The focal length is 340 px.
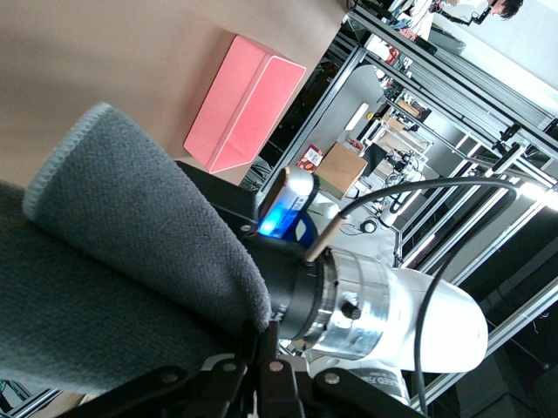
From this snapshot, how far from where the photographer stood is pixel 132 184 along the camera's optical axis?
0.466 feet

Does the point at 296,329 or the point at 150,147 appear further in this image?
the point at 296,329

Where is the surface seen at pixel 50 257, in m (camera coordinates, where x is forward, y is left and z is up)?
(0.142, 0.098, -0.019)

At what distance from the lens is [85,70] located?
500 millimetres

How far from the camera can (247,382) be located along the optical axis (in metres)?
0.12

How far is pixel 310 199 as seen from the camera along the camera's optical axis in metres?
0.29

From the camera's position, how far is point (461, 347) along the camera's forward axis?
262mm

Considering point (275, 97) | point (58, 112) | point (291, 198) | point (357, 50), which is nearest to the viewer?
point (291, 198)

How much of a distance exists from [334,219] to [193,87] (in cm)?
63.7

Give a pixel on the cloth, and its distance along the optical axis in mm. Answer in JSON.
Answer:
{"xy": [132, 252], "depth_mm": 145}

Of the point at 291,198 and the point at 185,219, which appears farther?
the point at 291,198

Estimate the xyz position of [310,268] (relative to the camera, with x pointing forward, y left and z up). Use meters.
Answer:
(0.242, -0.021, -0.040)

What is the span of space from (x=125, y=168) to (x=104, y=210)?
0.76 inches

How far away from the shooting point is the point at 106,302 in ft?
0.48

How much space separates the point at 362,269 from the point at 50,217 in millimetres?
198

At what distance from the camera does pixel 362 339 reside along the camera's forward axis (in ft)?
0.80

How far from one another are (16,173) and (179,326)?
1.718 ft

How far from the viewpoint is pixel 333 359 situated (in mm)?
293
